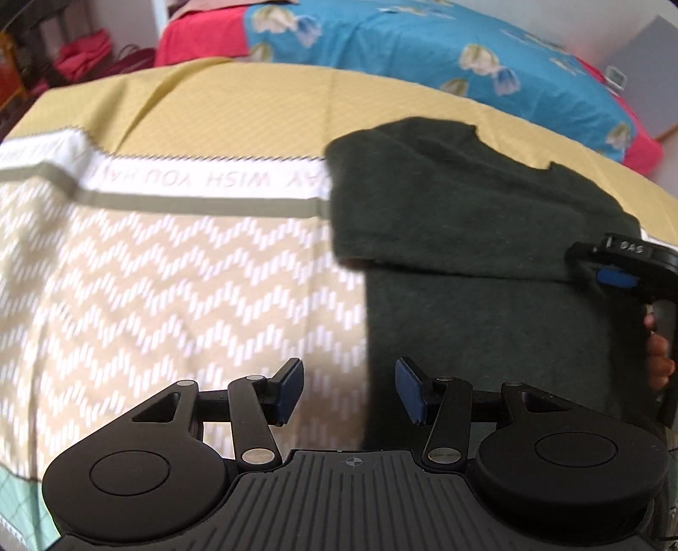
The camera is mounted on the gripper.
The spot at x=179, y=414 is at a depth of 7.4 cm.
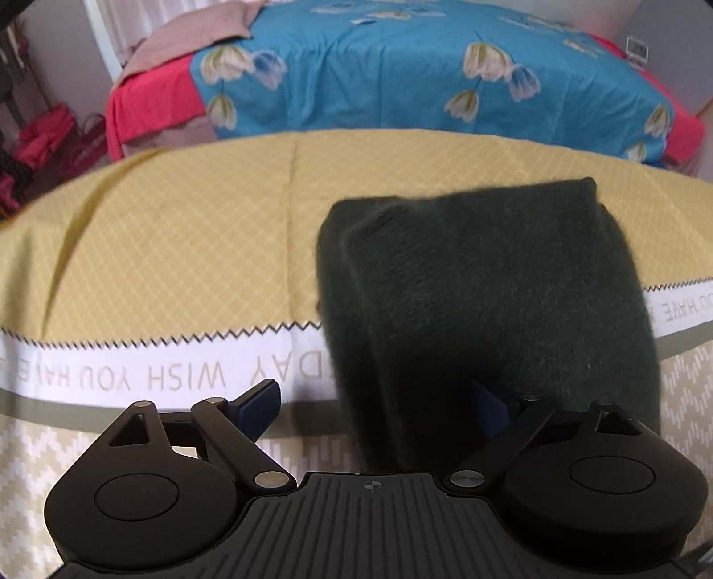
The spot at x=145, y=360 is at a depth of 20.5 cm.
